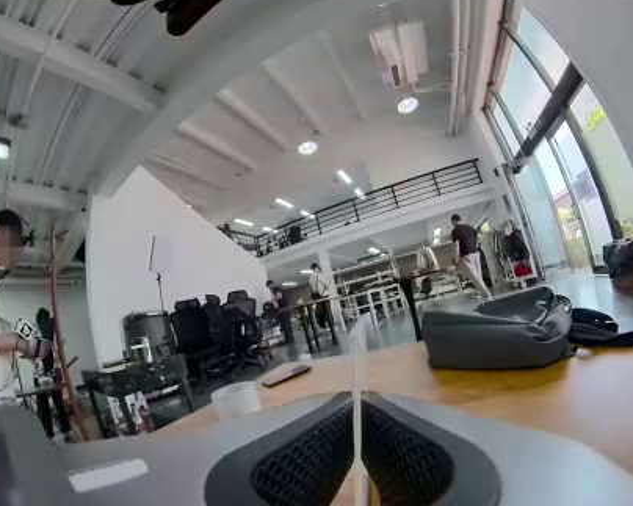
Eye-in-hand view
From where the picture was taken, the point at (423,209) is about 540.0 cm away.
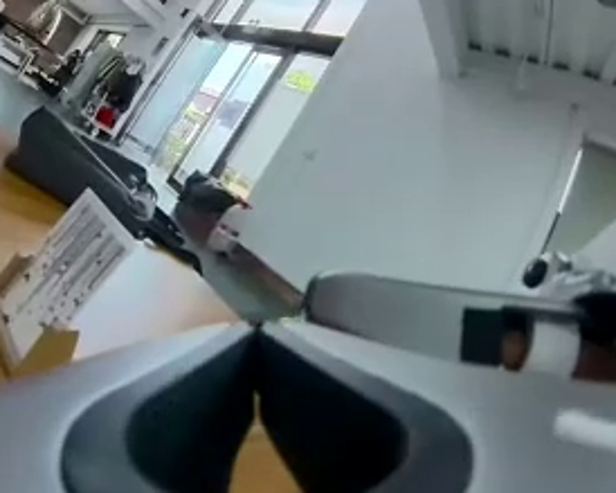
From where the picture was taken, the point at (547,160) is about 222.0 cm away.
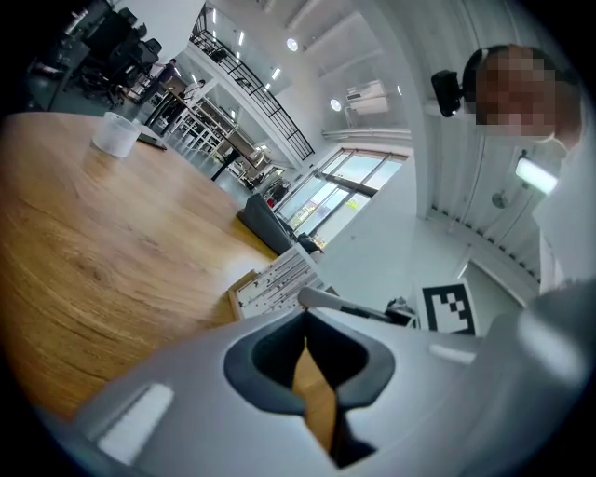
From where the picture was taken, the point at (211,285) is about 19.3 cm away.
